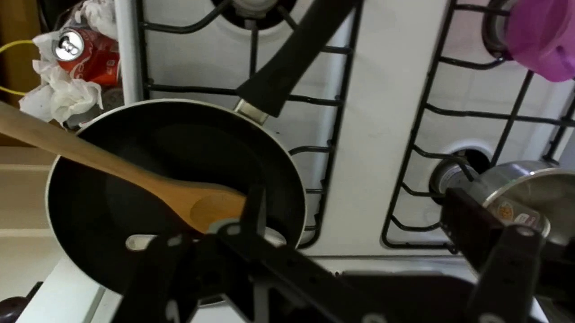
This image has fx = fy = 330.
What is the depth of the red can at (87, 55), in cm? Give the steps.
Real span ≈ 8.1 cm
Endpoints: (82, 78), (94, 31)
Span in pixels = sqrt((94 - 82)^2 + (78 - 31)^2) = 49 px
Distance from the camera = focal length * real span / span in pixels = 330 * 8.1 / 49 = 54.6 cm
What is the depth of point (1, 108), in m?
0.26
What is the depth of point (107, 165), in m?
0.31
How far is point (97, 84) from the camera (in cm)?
56.1
